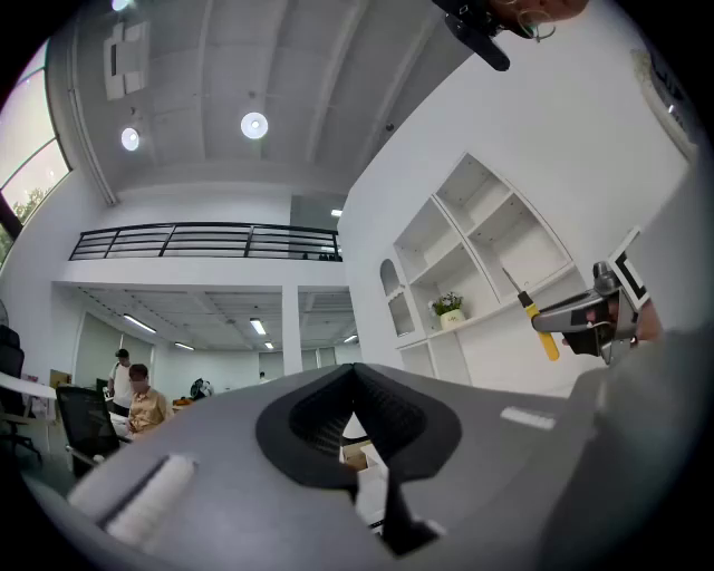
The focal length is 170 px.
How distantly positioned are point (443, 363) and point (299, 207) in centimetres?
429.2

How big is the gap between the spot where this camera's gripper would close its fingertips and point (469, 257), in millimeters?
910

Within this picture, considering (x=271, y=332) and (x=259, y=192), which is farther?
(x=271, y=332)

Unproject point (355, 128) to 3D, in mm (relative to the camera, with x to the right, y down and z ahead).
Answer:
(49, -3681, 3171)

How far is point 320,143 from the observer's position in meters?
3.34

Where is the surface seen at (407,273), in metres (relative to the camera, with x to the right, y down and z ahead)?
(0.330, -0.057, 0.990)

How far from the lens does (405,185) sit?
4.418 feet

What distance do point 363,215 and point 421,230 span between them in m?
1.32

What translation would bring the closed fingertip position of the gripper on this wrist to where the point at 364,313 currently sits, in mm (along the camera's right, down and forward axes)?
(126, 326, 1928)

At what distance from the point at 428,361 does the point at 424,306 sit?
45.0 cm

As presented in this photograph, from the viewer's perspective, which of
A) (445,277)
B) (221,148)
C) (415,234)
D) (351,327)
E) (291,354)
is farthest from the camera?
(351,327)

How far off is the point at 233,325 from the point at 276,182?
3.51 meters

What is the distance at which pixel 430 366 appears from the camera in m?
1.02

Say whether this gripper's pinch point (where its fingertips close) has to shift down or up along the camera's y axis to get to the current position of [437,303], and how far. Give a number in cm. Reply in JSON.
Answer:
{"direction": "down", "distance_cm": 5.2}

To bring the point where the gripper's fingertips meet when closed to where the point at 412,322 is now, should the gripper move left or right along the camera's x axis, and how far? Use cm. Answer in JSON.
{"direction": "right", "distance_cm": 32.7}

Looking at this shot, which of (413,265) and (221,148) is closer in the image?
(413,265)

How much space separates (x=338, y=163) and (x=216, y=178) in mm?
2953

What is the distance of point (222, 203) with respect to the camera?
2.82 meters

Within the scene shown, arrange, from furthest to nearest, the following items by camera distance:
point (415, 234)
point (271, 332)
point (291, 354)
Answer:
point (271, 332) → point (291, 354) → point (415, 234)

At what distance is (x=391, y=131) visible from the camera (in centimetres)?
320.0

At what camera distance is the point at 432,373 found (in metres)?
1.00

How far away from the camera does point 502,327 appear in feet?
2.13

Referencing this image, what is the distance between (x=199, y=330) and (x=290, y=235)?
3766mm

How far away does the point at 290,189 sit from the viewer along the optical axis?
3431 millimetres

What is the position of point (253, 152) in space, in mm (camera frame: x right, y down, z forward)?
(-2354, -3108, 3037)

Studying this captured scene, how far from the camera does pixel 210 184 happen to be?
2.68 metres

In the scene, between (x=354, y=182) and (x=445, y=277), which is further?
(x=354, y=182)
